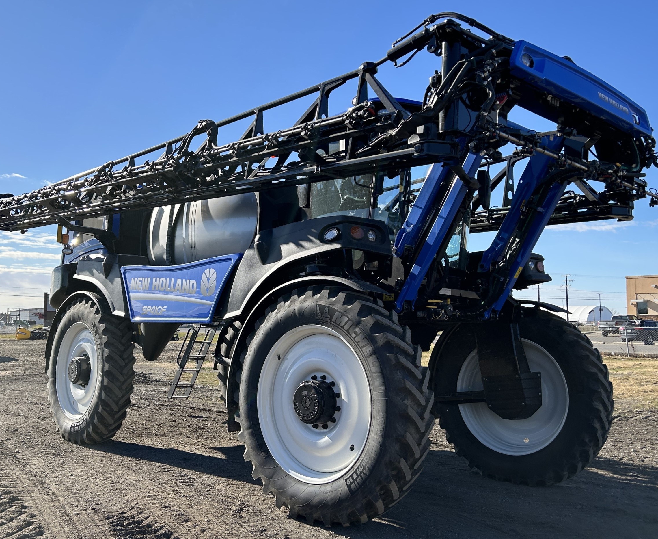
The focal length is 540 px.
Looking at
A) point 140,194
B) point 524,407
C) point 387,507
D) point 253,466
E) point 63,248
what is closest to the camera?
point 387,507

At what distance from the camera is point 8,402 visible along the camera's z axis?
9.63 m

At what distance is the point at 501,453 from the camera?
17.4 ft

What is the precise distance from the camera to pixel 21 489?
4509 millimetres

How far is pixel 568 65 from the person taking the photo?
4.41 m

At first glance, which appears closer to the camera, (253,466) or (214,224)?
(253,466)

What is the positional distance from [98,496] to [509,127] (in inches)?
170

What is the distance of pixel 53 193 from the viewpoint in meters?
7.49

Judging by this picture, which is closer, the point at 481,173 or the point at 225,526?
the point at 225,526

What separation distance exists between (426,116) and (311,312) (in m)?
1.61

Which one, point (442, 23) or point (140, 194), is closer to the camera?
point (442, 23)

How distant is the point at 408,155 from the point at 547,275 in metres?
2.61

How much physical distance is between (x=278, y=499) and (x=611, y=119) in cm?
406

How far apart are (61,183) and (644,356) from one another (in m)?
21.1

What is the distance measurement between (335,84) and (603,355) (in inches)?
768

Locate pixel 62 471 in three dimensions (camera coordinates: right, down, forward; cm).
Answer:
(-256, 194, 516)

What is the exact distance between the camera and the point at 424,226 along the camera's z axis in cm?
446

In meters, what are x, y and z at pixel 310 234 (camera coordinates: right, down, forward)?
(-0.15, -0.29, 4.44)

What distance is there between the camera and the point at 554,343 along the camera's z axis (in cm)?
520

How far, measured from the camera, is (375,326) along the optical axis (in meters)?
3.66

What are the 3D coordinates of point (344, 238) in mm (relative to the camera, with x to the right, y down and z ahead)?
(118, -241, 4163)

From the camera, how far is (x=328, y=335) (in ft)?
13.3

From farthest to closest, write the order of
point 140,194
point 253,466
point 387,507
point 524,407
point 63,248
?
point 63,248 > point 140,194 > point 524,407 > point 253,466 > point 387,507
